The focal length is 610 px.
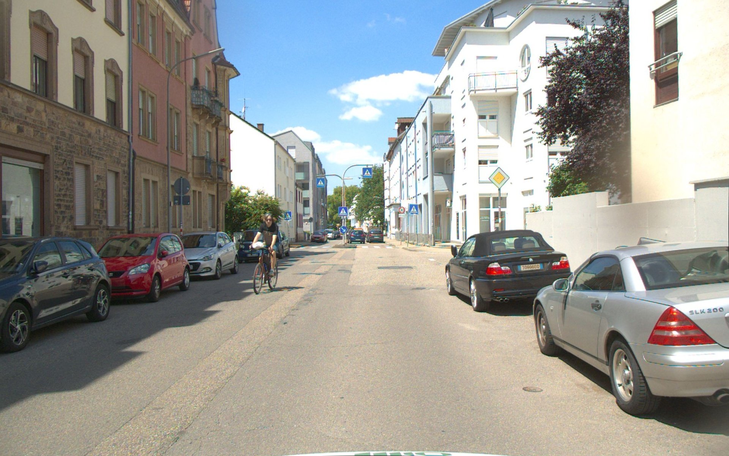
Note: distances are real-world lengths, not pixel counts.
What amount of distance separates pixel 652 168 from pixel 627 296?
36.4 feet

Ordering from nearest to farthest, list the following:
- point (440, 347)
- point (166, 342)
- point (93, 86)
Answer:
1. point (440, 347)
2. point (166, 342)
3. point (93, 86)

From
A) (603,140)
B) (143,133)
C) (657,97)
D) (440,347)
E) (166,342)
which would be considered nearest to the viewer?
(440,347)

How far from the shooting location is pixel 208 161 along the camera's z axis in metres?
32.3

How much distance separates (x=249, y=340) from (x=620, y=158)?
13879 mm

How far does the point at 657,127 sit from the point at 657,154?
628 millimetres

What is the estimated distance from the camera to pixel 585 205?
573 inches

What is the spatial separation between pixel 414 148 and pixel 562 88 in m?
37.2

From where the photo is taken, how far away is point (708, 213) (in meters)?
9.51

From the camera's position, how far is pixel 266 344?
798 cm

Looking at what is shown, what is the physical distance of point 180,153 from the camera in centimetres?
2899

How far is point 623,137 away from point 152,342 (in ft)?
46.0

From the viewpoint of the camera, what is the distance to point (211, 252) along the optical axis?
18959mm

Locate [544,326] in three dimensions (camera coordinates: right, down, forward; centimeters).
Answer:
(218, 122, 769)

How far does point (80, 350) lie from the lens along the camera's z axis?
7969 millimetres

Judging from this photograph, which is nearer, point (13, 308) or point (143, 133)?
point (13, 308)

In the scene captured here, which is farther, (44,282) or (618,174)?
(618,174)

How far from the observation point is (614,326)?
5.28 meters

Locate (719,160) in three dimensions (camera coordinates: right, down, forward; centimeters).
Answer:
(721, -126, 1268)

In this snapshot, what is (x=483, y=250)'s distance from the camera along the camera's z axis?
11212 mm

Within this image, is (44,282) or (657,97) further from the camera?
(657,97)

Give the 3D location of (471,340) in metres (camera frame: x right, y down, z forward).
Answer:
(1.37, 1.49, 8.29)

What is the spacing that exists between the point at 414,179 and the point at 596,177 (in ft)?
126
